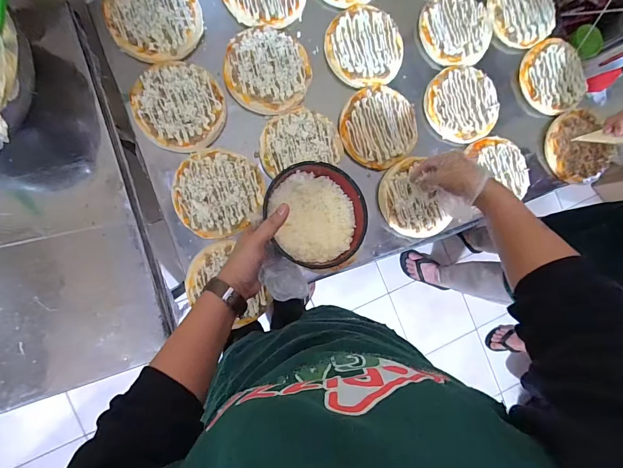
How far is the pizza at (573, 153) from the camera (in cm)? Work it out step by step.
Edges: (561, 114), (595, 180)
Physical size ≈ 15.7 cm
Apparent size = √((595 − 561)² + (180 − 114)²) = 74 px
Focal length ≈ 340 px
Depth = focal length × physical size / apparent size = 340 × 15.7 / 74 = 72.1 cm
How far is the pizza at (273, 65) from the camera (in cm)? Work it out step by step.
Edges: (222, 71), (312, 71)
Physical size ≈ 15.7 cm
Apparent size = 312 − 222 = 90 px
Depth = focal length × physical size / apparent size = 340 × 15.7 / 90 = 59.3 cm
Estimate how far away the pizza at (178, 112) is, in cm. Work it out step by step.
Edges: (130, 106), (226, 106)
Physical size ≈ 16.2 cm
Apparent size = 226 − 130 = 96 px
Depth = focal length × physical size / apparent size = 340 × 16.2 / 96 = 57.4 cm
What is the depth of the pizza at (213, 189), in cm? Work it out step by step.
Edges: (171, 194), (264, 194)
Physical size ≈ 15.8 cm
Apparent size = 264 − 171 = 93 px
Depth = focal length × physical size / apparent size = 340 × 15.8 / 93 = 57.8 cm
